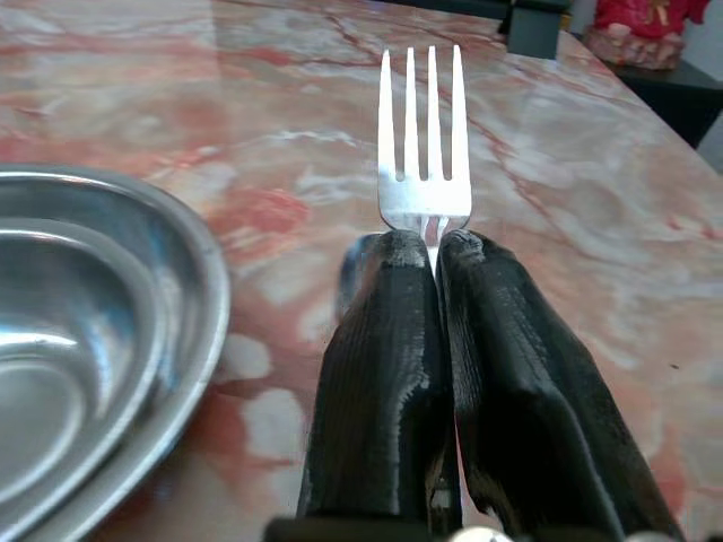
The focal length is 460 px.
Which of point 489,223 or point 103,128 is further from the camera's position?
point 103,128

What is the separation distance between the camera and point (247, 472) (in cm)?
15.3

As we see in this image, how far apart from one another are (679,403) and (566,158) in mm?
226

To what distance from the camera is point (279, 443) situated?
0.162 m

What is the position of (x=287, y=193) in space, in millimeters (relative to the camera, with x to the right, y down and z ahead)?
(-45, -43, 281)

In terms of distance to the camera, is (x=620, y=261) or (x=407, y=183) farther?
(x=620, y=261)

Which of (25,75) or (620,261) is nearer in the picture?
(620,261)

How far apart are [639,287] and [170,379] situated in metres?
0.241

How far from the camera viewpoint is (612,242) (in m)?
0.282

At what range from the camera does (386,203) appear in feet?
0.393

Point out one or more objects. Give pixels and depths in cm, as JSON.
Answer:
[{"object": "bowl", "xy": [78, 339], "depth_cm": 16.6}, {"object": "fork", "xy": [426, 201], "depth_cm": 11.6}]

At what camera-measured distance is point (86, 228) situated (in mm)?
174

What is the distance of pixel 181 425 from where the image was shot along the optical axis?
0.120 m

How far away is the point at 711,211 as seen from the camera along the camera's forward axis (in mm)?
326

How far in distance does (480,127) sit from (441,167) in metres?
0.297

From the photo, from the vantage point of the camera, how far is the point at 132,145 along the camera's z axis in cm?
30.5

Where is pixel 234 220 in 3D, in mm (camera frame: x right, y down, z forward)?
(-70, -24, 255)

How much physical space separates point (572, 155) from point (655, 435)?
254mm
